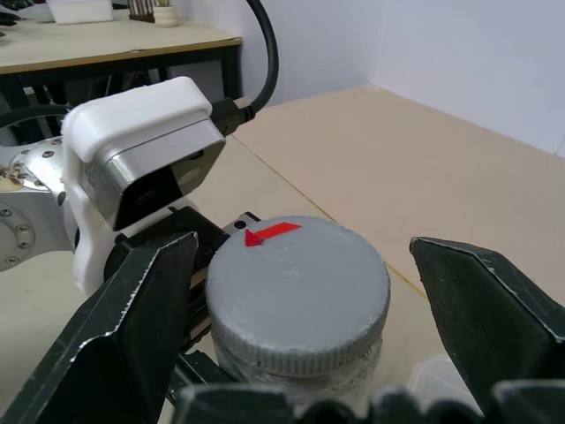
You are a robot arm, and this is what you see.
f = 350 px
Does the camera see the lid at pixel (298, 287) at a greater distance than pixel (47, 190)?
no
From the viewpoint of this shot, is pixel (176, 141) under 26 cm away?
yes
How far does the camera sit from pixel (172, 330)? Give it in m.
It's 0.075 m away.
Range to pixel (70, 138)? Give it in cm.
I'd estimate 10.4 cm.
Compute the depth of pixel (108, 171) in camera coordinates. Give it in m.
Pixel (108, 171) sits about 0.100 m away.
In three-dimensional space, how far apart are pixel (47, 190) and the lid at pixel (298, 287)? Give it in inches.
My estimate is 6.1 in.
